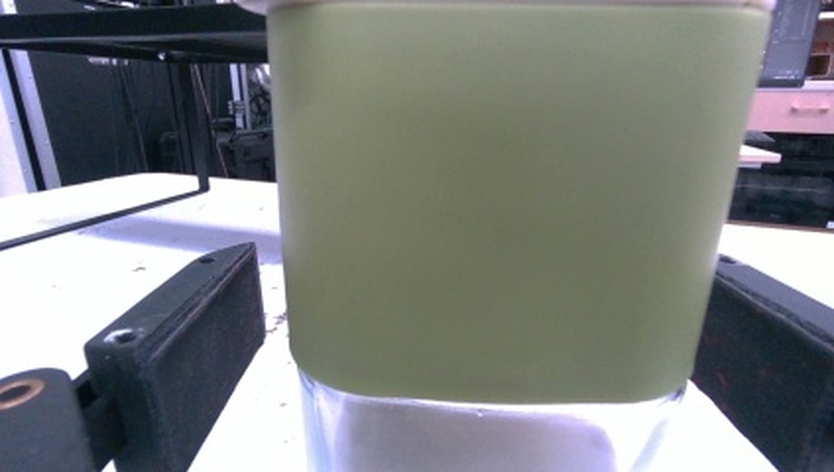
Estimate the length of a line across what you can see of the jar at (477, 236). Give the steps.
Actual size ≈ 4.7 cm
Edge pixels: (282, 236), (718, 236)
Apparent size = 718 - 282 = 436 px
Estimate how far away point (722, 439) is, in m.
0.144
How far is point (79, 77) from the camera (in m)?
1.615
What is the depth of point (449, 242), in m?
0.043
